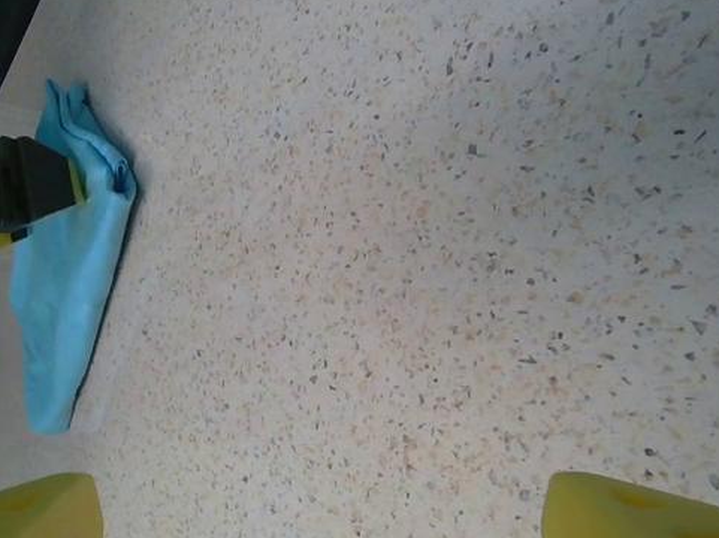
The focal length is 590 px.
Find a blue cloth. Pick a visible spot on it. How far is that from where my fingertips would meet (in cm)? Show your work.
Where the fingertips would meet: at (320, 501), depth ≈ 9.3 cm
Blue cloth: at (65, 263), depth ≈ 43.8 cm
Forward = object depth − fingertip depth = 43.8 − 9.3 = 34.5 cm
Right of the fingertips ≈ -18.6 cm
Down from the fingertips ≈ -5.0 cm
Total distance = √(forward² + right² + down²) = √(34.5² + (-18.6)² + (-5.0)²) = 39.5 cm
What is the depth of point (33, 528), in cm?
7.4
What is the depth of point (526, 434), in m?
0.166
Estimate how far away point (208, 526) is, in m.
0.298
